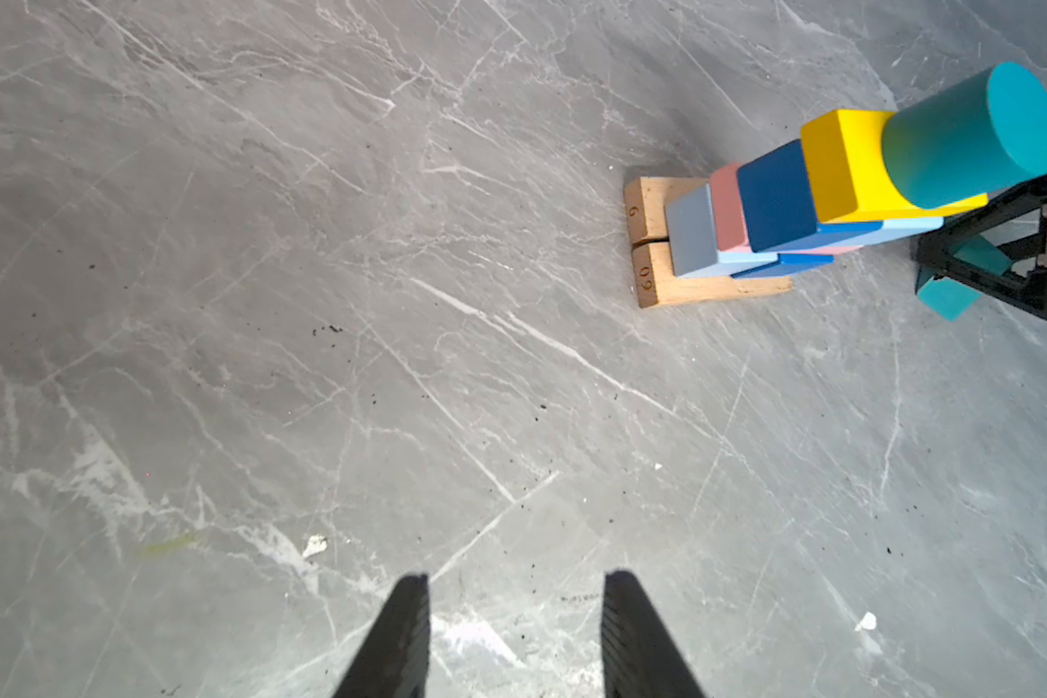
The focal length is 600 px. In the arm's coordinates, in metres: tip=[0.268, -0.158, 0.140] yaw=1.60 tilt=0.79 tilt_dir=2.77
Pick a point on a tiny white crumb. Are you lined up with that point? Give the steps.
Tiny white crumb: at (316, 544)
Spot straight below the gripper: (376, 512)
Offset right in the picture: about -0.019 m
Offset up in the picture: about -0.008 m
Picture right, in the arm's axes = (cos(yaw), sin(yaw)) = (cos(1.60), sin(1.60)) = (-0.029, 1.000)
Picture up, in the arm's axes = (-sin(yaw), cos(yaw)) = (-1.000, -0.029)
Move = offset right * picture right + offset up * picture up = -0.019 * (-0.029, 1.000) + (-0.008) * (-1.000, -0.029) = (0.009, -0.019) m
Goal = tip + move = (0.268, -0.158) + (0.009, -0.019) = (0.277, -0.177) m
Distance to move = sqrt(0.009^2 + (-0.019)^2) = 0.021 m
Lined up (within 0.02 m)? 0.021 >= 0.02, so no
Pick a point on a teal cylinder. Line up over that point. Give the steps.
Teal cylinder: at (969, 136)
Spot straight below the gripper: (376, 512)
Offset right in the picture: about 0.129 m
Offset up in the picture: about 0.096 m
Picture right, in the arm's axes = (cos(yaw), sin(yaw)) = (cos(1.60), sin(1.60)) = (-0.029, 1.000)
Picture up, in the arm's axes = (-sin(yaw), cos(yaw)) = (-1.000, -0.029)
Move = offset right * picture right + offset up * picture up = 0.129 * (-0.029, 1.000) + 0.096 * (-1.000, -0.029) = (-0.100, 0.126) m
Goal = tip + move = (0.268, -0.158) + (-0.100, 0.126) = (0.168, -0.032) m
Distance to move = sqrt((-0.100)^2 + 0.126^2) = 0.161 m
Lined up already (within 0.02 m)? 0.161 >= 0.02, so no
